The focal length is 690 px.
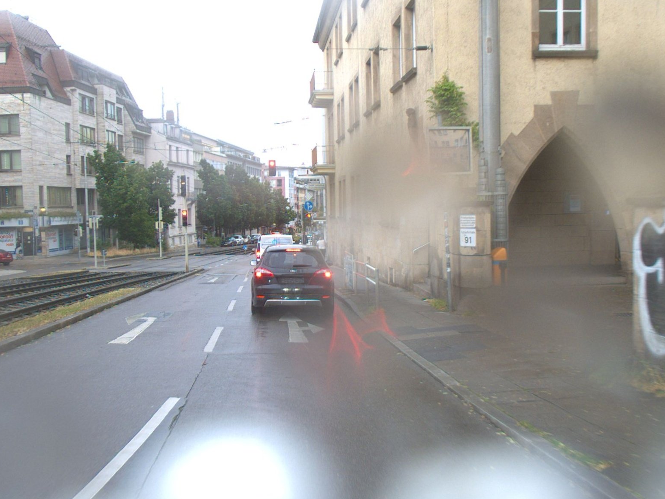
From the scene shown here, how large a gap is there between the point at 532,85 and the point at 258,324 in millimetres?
8103

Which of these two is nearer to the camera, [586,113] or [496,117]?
[496,117]

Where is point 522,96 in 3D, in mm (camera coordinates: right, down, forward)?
(4325, -3323, 15818)

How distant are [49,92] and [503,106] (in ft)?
206

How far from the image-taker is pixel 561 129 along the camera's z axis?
15923 mm

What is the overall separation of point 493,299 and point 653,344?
664cm

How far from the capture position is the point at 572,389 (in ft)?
23.4

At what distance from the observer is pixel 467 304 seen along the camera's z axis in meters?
13.7

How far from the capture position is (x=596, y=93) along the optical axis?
15560mm

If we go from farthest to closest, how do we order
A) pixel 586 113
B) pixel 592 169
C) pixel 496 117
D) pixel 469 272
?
pixel 592 169 → pixel 586 113 → pixel 496 117 → pixel 469 272

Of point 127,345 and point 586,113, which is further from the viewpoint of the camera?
point 586,113

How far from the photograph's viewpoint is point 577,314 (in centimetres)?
1369

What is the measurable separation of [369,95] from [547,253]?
378 inches

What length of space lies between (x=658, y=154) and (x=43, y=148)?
200 feet

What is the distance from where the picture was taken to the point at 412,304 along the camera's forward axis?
53.4ft

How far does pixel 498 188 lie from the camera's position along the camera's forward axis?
14513 mm

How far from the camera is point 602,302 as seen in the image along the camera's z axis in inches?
574

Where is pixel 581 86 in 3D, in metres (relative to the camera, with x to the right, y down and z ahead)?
(5.71, -3.57, 15.93)

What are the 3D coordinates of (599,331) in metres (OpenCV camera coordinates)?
(4.31, 1.26, 11.25)

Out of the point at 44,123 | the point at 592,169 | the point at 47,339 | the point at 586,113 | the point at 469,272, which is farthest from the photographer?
the point at 44,123

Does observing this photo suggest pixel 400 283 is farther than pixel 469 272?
Yes

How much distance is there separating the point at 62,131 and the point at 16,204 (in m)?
8.45

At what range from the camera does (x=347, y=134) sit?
1290 inches
